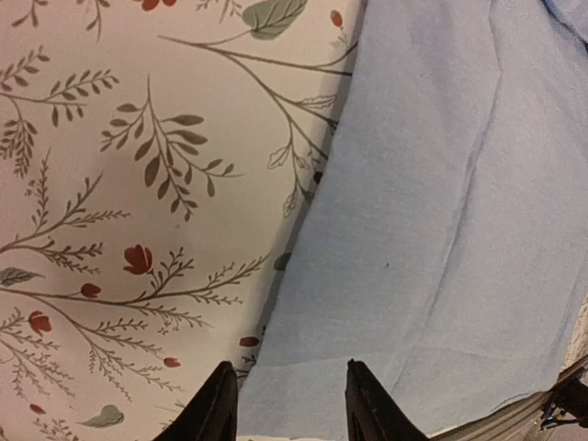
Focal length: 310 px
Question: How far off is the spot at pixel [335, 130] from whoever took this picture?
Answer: 0.125 metres

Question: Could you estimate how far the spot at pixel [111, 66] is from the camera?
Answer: 0.092 metres

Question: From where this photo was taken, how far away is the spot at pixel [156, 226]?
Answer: 0.109 metres

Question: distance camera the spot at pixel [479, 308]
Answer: 0.184 metres

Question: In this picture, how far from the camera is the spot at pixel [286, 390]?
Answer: 0.143 metres

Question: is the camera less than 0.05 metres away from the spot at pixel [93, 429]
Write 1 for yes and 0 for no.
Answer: 0

